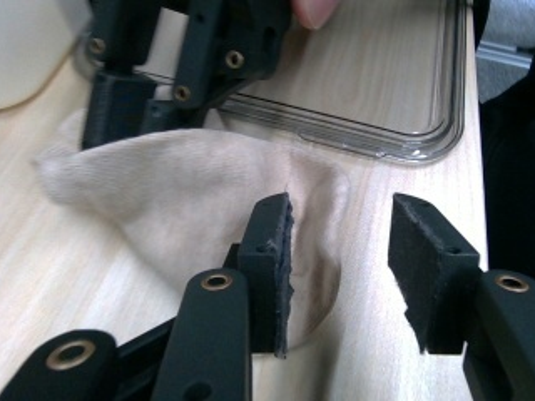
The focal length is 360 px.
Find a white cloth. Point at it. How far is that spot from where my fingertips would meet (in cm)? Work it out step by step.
Where the fingertips would meet: at (340, 224), depth ~ 11.4 cm
White cloth: at (174, 184), depth ~ 12.7 cm
Ahead = object depth - fingertip depth = 12.7 - 11.4 = 1.3 cm
Right of the fingertips ~ -5.7 cm
Down from the fingertips ~ -1.3 cm
Distance = sqrt(ahead**2 + right**2 + down**2) = sqrt(1.3**2 + (-5.7)**2 + (-1.3)**2) = 6.0 cm
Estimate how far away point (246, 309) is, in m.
0.060
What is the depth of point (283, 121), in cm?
17.8
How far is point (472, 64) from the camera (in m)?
0.211
